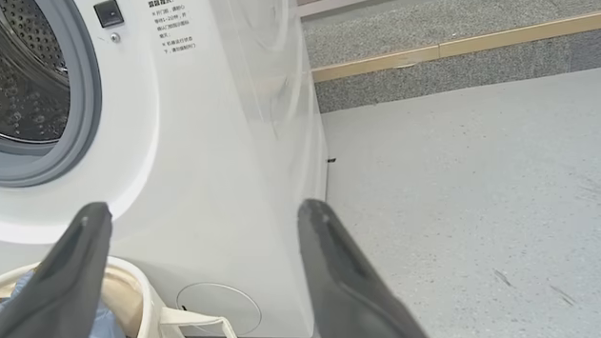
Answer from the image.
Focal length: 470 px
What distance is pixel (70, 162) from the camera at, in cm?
approximately 51.8 centimetres
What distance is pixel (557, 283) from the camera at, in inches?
approximately 26.9 inches
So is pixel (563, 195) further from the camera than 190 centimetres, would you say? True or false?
false
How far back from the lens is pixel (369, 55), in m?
approximately 1.117 metres
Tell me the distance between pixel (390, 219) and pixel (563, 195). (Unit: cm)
approximately 25.8 centimetres
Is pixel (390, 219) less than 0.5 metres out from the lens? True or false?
false
